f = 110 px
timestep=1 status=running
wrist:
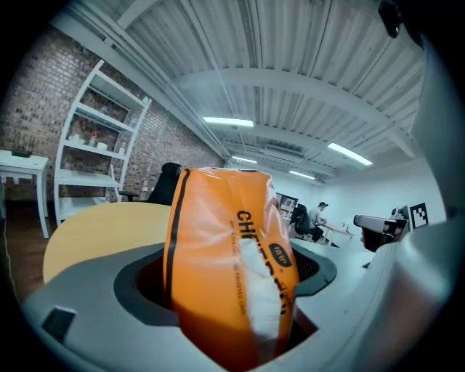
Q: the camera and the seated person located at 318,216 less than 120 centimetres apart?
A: nope
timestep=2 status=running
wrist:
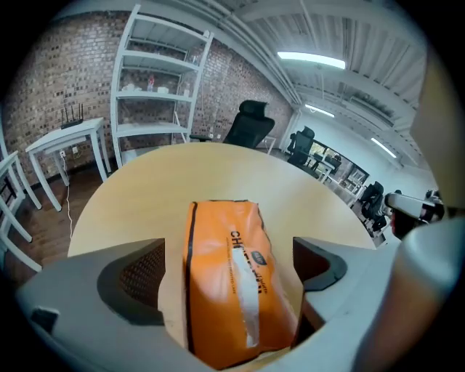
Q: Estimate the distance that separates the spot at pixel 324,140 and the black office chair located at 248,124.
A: approx. 529 centimetres
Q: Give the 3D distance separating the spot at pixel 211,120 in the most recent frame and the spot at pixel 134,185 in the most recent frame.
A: approx. 235 centimetres
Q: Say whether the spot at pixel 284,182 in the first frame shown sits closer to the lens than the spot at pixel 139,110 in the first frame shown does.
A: nope
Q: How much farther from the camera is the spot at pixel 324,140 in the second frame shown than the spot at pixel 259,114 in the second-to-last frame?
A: 156 centimetres
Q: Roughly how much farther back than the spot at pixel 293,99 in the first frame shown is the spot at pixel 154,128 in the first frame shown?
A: approx. 38 centimetres
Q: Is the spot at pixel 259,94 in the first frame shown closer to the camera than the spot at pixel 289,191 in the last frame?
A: nope
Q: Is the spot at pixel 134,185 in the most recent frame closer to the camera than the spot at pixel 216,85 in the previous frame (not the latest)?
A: yep
